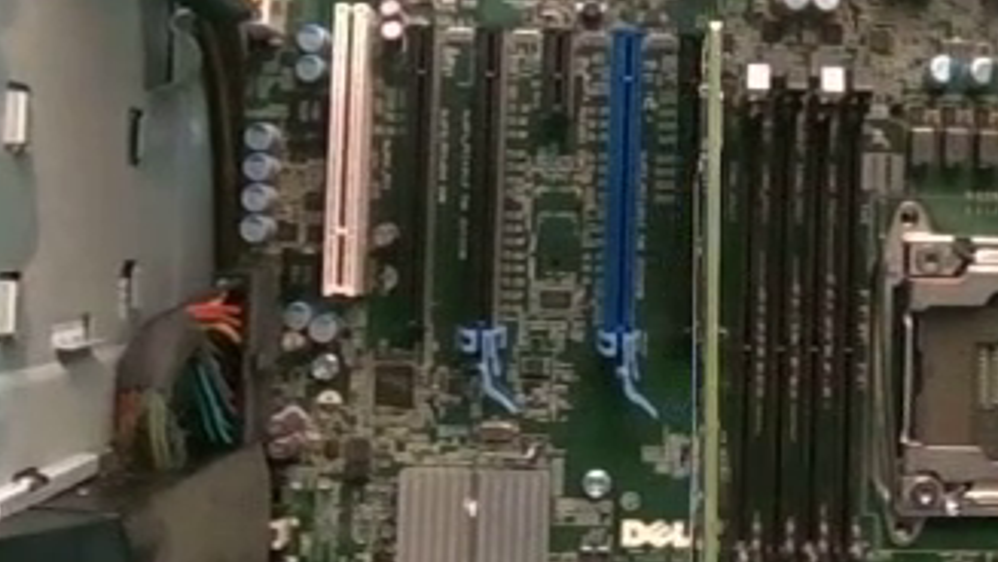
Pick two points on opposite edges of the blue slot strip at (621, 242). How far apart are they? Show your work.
True size ≈ 10.8 cm
Endpoints: (614, 32), (627, 398)
Size in pixels = √((627 − 614)² + (398 − 32)²) = 366 px
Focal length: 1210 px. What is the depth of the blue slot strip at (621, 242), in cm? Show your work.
Depth = focal length × true size ÷ size in pixels = 1210 × 10.8 ÷ 366 = 35.7 cm
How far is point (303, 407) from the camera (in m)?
0.36
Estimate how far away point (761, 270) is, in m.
0.37
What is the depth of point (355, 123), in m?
0.35
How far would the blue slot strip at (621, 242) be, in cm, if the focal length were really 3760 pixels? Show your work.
Depth = focal length × true size ÷ size in pixels = 3760 × 10.8 ÷ 366 = 111.0 cm
